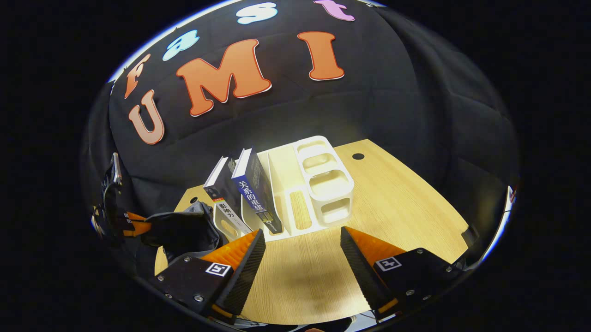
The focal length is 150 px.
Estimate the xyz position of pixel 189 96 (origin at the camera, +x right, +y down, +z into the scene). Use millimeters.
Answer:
(-454, -352, 427)

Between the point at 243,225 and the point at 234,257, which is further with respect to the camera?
the point at 243,225

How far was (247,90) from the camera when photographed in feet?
1.577

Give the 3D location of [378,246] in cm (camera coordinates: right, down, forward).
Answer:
(6.7, 7.1, 9.1)

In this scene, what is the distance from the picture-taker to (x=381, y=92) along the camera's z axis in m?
0.551

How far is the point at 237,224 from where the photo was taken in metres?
0.351

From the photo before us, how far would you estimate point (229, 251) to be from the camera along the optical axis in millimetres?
95

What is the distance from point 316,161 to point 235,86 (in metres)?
0.451

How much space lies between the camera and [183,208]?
2.108ft

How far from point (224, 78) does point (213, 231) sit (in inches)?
26.06

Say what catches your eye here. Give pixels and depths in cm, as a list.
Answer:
- bookshelf [323, 180]: 36.0 cm

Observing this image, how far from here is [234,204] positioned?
339mm

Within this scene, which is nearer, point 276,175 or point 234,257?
point 234,257

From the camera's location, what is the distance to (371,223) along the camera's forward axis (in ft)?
1.148

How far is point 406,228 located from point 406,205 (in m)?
0.091

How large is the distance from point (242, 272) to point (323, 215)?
1.054 feet

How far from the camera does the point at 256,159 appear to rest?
400 millimetres

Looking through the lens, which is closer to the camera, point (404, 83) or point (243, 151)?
point (243, 151)
